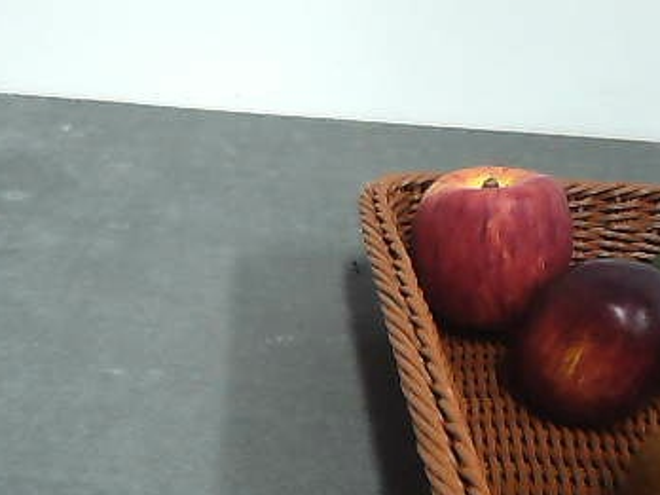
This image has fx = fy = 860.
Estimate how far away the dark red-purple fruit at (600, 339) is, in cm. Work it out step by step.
Real size: about 6.8 cm
Endpoints: (551, 419), (648, 264)
Size in pixels = sqrt((648 - 551)^2 + (419 - 264)^2) = 183 px
Depth = focal length * real size / size in pixels = 860 * 6.8 / 183 = 32.0 cm
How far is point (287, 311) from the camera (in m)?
0.43
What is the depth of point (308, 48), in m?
0.69
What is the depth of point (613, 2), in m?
0.66
